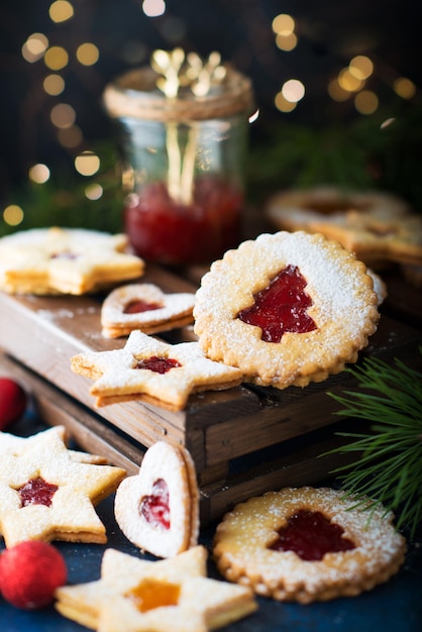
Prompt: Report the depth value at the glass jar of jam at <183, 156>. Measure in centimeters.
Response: 63.9cm from the camera.

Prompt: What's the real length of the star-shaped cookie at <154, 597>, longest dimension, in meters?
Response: Somewhere around 0.072m.

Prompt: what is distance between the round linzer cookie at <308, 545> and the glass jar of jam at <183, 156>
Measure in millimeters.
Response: About 220mm.

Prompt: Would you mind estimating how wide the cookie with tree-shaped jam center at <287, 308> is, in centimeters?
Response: 7.5cm

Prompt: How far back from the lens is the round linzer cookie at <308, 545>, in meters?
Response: I'd estimate 0.505m.

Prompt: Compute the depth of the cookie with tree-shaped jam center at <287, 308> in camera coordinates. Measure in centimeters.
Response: It's 54.1cm away.

